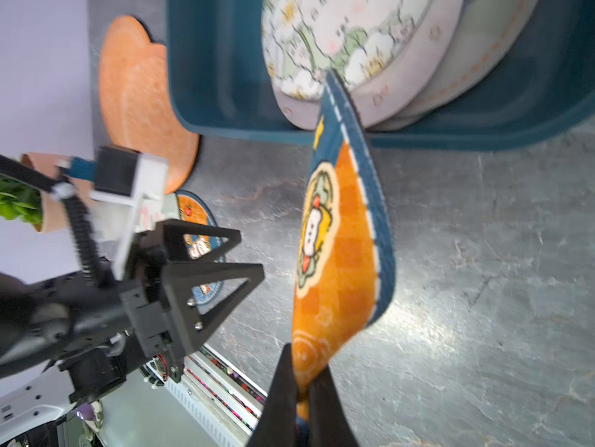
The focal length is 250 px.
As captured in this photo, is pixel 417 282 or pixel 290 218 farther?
pixel 290 218

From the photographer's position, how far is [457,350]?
0.723 feet

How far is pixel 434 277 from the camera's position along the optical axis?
22.1cm

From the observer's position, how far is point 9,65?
1.481 feet

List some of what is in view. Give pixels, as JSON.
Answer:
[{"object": "blue-rimmed coaster", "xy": [340, 248]}]

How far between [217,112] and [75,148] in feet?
1.593

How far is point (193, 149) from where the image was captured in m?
0.350

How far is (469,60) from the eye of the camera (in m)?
0.184

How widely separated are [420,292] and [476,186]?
3.77 inches

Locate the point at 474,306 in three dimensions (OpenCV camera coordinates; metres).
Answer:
(0.146, 0.063, 0.209)

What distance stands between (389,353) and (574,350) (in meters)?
0.133

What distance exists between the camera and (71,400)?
0.373 metres

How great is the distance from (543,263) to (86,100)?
79.6cm

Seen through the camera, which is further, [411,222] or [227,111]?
[227,111]

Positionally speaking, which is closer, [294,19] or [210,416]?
[294,19]

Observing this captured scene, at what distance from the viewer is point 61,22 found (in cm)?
47.9

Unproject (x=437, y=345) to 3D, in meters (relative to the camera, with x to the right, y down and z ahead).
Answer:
(0.126, 0.102, 0.228)

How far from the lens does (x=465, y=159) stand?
197mm
